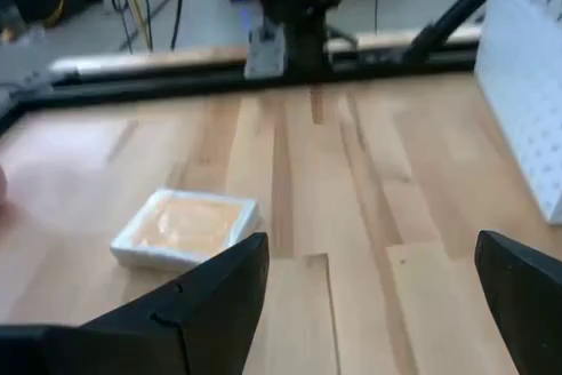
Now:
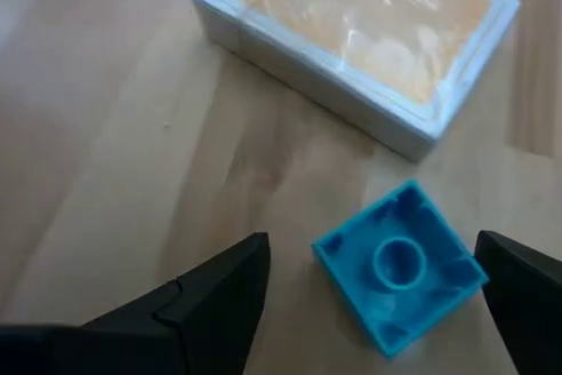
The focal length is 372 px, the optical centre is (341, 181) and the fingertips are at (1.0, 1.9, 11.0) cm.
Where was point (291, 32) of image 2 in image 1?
[156, 246]
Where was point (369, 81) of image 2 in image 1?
[191, 254]
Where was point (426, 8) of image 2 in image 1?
[213, 218]
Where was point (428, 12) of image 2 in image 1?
[214, 219]
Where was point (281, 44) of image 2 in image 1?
[151, 252]
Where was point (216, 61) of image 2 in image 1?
[127, 273]
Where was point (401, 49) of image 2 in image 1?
[203, 238]
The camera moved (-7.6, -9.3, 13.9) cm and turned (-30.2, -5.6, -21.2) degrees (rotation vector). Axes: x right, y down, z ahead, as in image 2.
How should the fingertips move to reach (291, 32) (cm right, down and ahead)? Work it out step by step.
Match in image 1: (156, 246)
Lens distortion: small
Corrected for the turn = (156, 246) rotated by (30.2, 5.6, 21.2) degrees = (210, -22)
Shift in x = 210 − 291 = -81 px
Pixels from centre = 210 − 341 = -131 px
Depth = (focal length × move right − pixels from centre × move ahead) / shift = (372 × (-7.6) − (-131) × 13.9) / (-81) = (-2827.2 − (-1820.9)) / (-81) = -1006.3 / (-81) = 12.4 cm
Right of the camera = (x − centre x) × depth / focal length = (291 − 341) × 12.4 / 372 = -1.7 cm
Down from the camera = (y − centre y) × depth / focal length = (32 − 181) × 12.4 / 372 = -5.0 cm
From the fingertips = (right, down, depth) − fingertips = (-1.7, -5.0, 12.4) − (1.0, 1.9, 11.0) = (-2.7, -6.9, 1.4) cm
Between the fingers? no
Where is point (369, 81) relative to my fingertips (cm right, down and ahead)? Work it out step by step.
Match in image 1: (191, 254)
Lens distortion: small
Corrected for the turn = (191, 254) rotated by (30.2, 5.6, 21.2) degrees = (243, 1)
Shift in x = 243 − 369 = -126 px
Pixels from centre = 243 − 341 = -98 px
Depth = (focal length × move right − pixels from centre × move ahead) / shift = (372 × (-7.6) − (-98) × 13.9) / (-126) = (-2827.2 − (-1362.2)) / (-126) = -1465 / (-126) = 11.6 cm
Right of the camera = (x − centre x) × depth / focal length = (369 − 341) × 11.6 / 372 = 0.9 cm
Down from the camera = (y − centre y) × depth / focal length = (81 − 181) × 11.6 / 372 = -3.1 cm
From the fingertips = (right, down, depth) − fingertips = (0.9, -3.1, 11.6) − (1.0, 1.9, 11.0) = (-0.1, -5.0, 0.6) cm
Between the fingers? no
